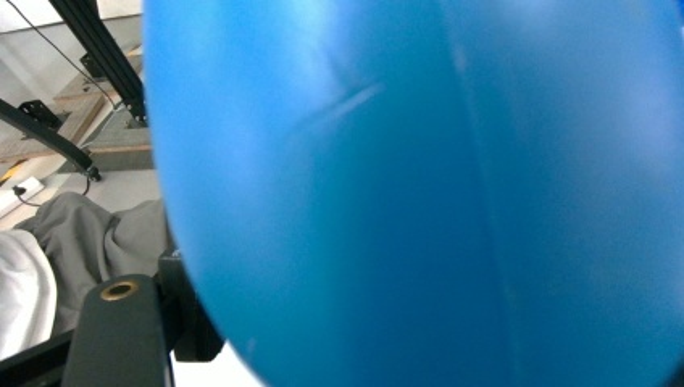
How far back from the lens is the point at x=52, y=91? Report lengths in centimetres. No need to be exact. approximately 181 centimetres
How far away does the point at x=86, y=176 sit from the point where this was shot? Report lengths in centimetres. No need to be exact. approximately 134 centimetres
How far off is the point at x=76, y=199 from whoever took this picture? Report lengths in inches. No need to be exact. approximately 15 inches
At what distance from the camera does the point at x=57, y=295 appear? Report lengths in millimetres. approximately 321 millimetres
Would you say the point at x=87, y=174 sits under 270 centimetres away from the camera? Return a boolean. true
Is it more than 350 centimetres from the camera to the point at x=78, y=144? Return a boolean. false
